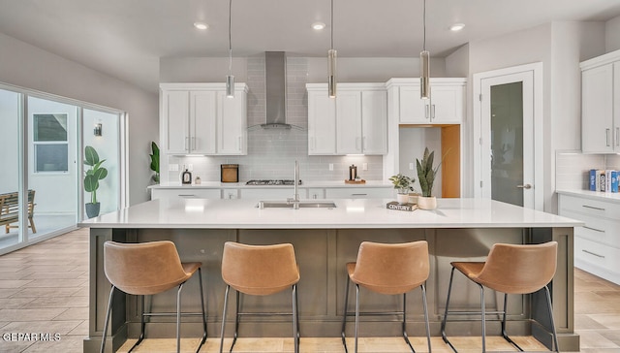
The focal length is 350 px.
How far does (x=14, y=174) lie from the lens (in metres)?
4.77

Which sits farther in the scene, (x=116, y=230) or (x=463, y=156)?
(x=463, y=156)

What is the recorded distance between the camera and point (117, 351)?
2338 mm

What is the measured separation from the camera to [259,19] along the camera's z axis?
13.1 feet

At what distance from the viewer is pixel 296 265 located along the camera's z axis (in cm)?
225

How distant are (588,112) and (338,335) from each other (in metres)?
3.86

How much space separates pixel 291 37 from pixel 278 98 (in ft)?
2.94

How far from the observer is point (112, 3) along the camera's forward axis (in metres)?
3.55

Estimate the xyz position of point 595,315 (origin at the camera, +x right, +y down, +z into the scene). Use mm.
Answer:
(2330, 1135, 2818)

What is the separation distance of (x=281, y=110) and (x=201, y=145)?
4.18 feet

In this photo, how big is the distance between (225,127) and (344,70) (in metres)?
2.03

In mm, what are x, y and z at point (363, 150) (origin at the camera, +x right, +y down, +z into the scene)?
(782, -373, 5020)

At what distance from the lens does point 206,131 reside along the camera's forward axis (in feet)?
16.3

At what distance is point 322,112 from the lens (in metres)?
5.00

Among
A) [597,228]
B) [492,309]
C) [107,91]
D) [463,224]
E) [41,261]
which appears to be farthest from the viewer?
[107,91]

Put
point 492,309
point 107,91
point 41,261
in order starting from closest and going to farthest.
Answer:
point 492,309 → point 41,261 → point 107,91

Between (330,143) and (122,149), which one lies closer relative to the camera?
(330,143)

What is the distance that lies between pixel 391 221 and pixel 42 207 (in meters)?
5.68

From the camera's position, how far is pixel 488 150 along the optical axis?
4.56m

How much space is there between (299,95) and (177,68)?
193cm

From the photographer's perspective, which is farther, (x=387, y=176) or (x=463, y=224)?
(x=387, y=176)

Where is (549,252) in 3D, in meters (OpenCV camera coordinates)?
(1.40, 0.45, 2.02)

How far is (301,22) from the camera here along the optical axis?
4062mm
